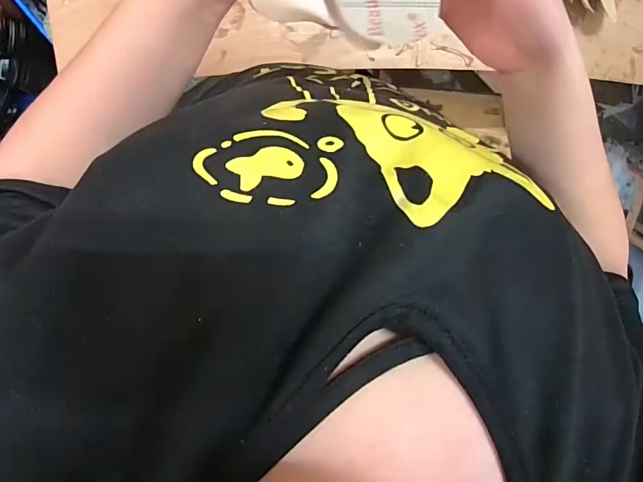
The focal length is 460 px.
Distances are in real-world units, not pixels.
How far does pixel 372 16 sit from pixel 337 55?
0.377 m

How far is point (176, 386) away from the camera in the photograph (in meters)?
0.136

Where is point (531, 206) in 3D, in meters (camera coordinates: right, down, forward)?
(0.106, -0.015, 0.211)

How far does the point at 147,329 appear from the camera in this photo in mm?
140

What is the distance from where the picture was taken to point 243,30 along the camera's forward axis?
1.812 ft

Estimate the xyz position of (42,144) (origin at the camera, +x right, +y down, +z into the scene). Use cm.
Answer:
(-17.2, -6.0, 24.4)

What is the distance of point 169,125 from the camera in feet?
0.685

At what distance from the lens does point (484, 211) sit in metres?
0.197

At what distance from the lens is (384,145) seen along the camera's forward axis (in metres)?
0.215

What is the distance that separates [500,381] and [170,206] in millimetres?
150

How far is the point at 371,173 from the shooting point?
20.3 cm

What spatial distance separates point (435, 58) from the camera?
0.621 metres

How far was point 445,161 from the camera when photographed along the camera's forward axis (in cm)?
21.1

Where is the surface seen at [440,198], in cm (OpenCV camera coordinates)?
(5.2, -1.7, 19.4)
